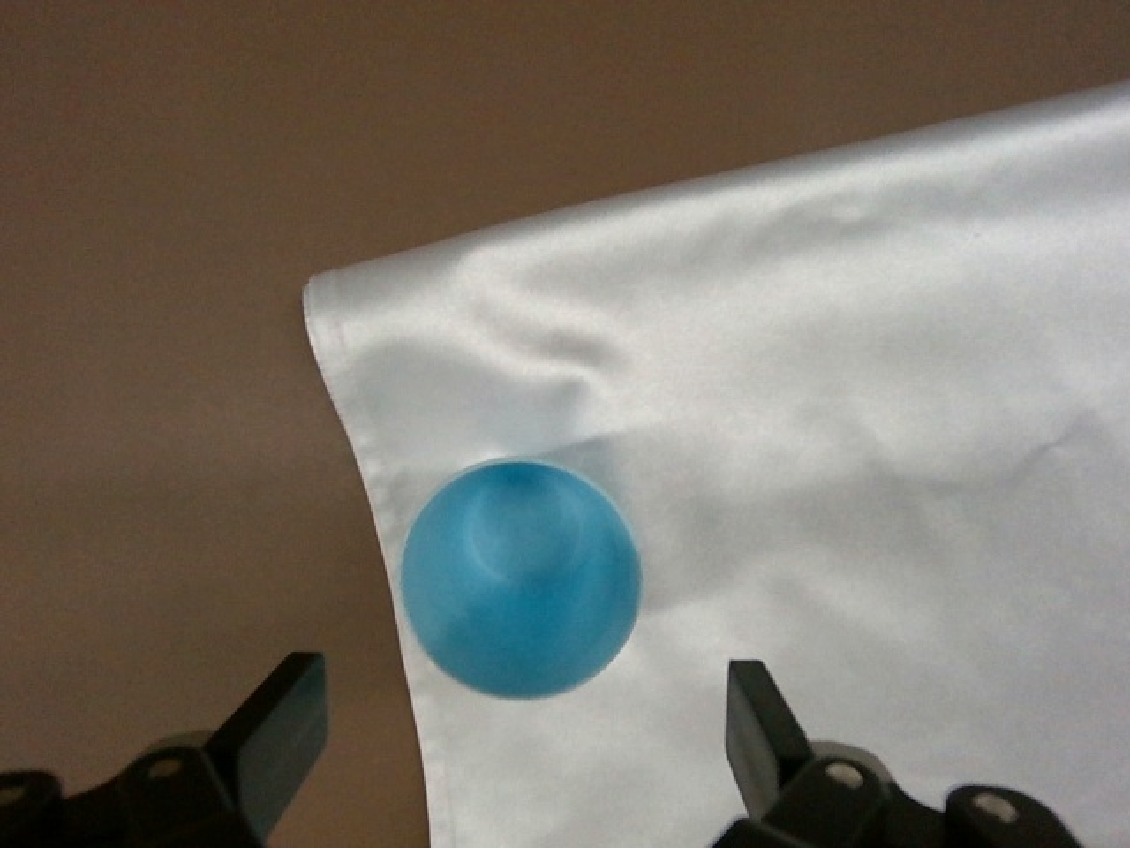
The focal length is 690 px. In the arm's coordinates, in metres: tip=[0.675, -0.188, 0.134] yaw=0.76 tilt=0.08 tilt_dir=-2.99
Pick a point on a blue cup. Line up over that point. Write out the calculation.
Blue cup: at (519, 573)
Going straight down, the gripper lands at: (568, 565)
Error right in the picture ~ -0.020 m
Error up in the picture ~ -0.004 m
Picture right, in the arm's axes = (cos(yaw), sin(yaw)) = (cos(0.76), sin(0.76)) = (0.725, 0.689)
Picture up, in the arm's axes = (-sin(yaw), cos(yaw)) = (-0.689, 0.725)
Move = error right * picture right + error up * picture up = -0.020 * (0.725, 0.689) + (-0.004) * (-0.689, 0.725) = (-0.012, -0.017) m
New position = tip + move = (0.675, -0.188) + (-0.012, -0.017) = (0.663, -0.205) m
Distance to move = sqrt((-0.012)**2 + (-0.017)**2) = 0.021 m
Lined up to begin with (within 0.02 m)? 0.021 >= 0.02, so no
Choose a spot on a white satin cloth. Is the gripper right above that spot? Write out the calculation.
White satin cloth: at (837, 371)
Going straight down, the gripper lands at: (568, 565)
Error right in the picture ~ 0.113 m
Error up in the picture ~ 0.080 m
Picture right, in the arm's axes = (cos(yaw), sin(yaw)) = (cos(0.76), sin(0.76)) = (0.725, 0.689)
Picture up, in the arm's axes = (-sin(yaw), cos(yaw)) = (-0.689, 0.725)
Move = error right * picture right + error up * picture up = 0.113 * (0.725, 0.689) + 0.080 * (-0.689, 0.725) = (0.027, 0.136) m
New position = tip + move = (0.675, -0.188) + (0.027, 0.136) = (0.702, -0.052) m
Distance to move = sqrt(0.027**2 + 0.136**2) = 0.139 m
Lined up (within 0.02 m)? 0.139 >= 0.02, so no
